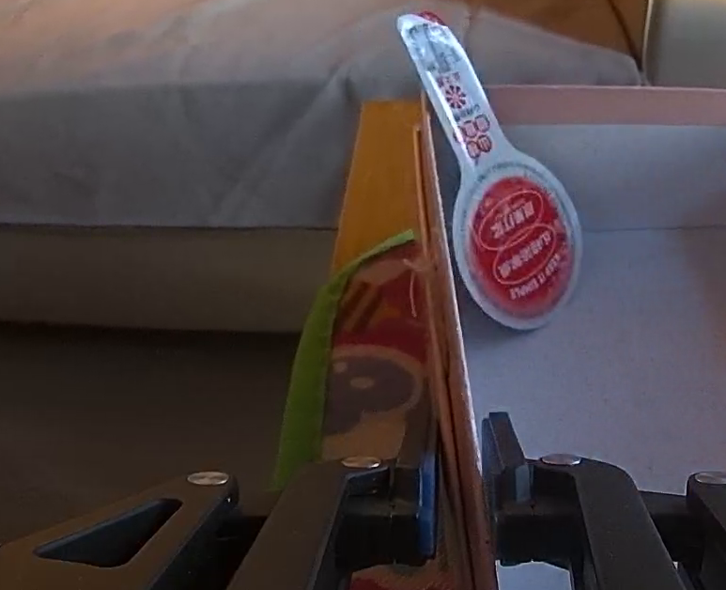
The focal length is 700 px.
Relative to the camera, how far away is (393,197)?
314mm

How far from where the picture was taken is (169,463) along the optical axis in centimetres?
79.0

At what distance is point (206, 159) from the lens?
698 millimetres

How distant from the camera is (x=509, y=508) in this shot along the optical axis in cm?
9.9

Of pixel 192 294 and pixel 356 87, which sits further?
pixel 192 294

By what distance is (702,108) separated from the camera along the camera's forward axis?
0.764 feet

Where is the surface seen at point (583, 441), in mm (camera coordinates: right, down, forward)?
(64, 44, 197)

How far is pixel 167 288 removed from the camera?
831mm

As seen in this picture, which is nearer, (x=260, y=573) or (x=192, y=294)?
(x=260, y=573)

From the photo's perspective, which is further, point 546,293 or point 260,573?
point 546,293

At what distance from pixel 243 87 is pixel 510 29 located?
0.266 m

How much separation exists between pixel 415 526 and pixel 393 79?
1.918 ft

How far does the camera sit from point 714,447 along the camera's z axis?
189 mm

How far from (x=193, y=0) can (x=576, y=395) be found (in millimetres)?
687

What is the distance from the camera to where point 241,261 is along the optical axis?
30.99 inches

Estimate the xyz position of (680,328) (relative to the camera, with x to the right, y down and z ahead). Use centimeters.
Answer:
(10.9, 1.2, 22.5)

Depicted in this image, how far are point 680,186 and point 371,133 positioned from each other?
16.7cm
